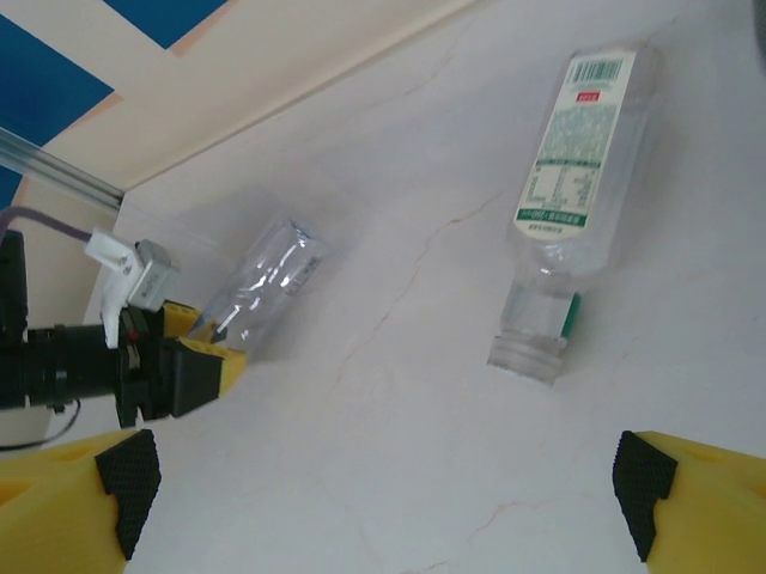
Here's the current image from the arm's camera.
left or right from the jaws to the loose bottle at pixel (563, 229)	right
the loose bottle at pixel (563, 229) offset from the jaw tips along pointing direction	17.5 centimeters
